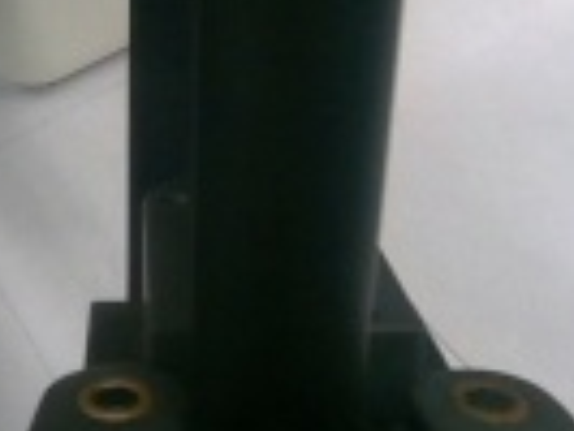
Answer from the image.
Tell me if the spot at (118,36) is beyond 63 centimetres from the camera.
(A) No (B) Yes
A
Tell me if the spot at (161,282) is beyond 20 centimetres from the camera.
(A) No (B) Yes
A
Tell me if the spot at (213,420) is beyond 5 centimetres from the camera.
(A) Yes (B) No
A
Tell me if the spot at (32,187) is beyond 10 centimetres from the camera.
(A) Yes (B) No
A
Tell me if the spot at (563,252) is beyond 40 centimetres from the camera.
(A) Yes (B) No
B
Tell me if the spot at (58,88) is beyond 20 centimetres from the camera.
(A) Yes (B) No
A
